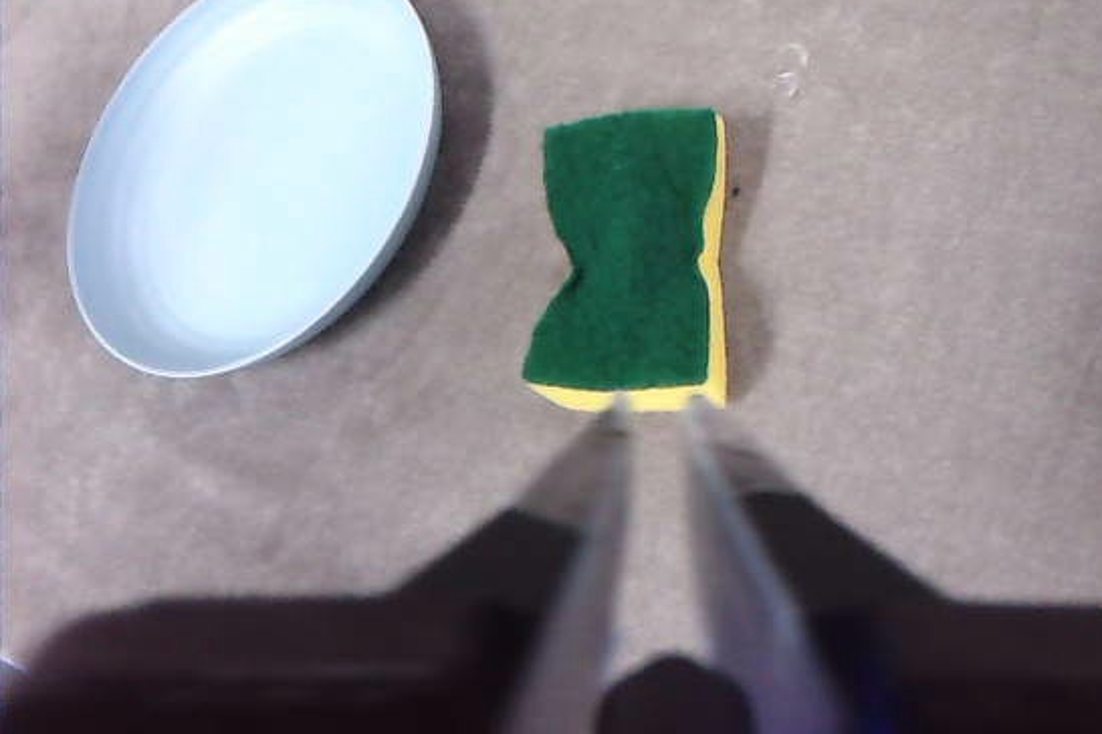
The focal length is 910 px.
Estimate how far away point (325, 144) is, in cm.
40.9
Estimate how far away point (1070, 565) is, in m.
0.257
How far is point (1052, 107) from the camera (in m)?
0.301
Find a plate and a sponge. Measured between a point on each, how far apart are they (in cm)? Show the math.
Plate: at (255, 170), depth ≈ 42.0 cm
Sponge: at (632, 325), depth ≈ 29.6 cm
Offset in the image plane ≈ 18.7 cm
Depth offset = 42.0 - 29.6 = 12.4 cm
Distance = √(offset in the image plane² + depth offset²) = √(18.7² + 12.4²) = 22.4 cm
